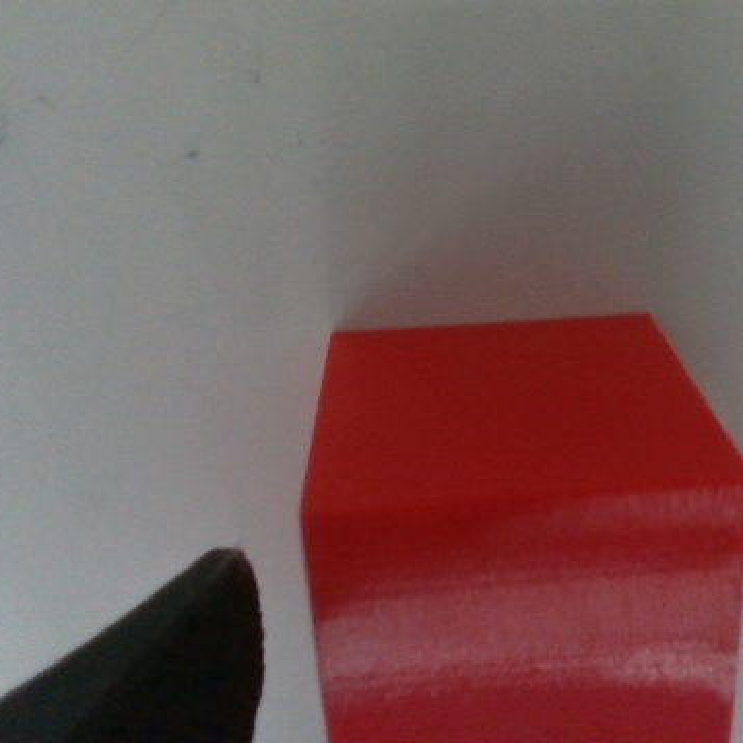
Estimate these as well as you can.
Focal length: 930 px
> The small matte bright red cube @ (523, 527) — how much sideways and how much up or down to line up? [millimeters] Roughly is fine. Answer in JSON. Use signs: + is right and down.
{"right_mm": -3, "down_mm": -22}
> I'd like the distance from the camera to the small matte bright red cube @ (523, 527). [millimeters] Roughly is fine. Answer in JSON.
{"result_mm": 98}
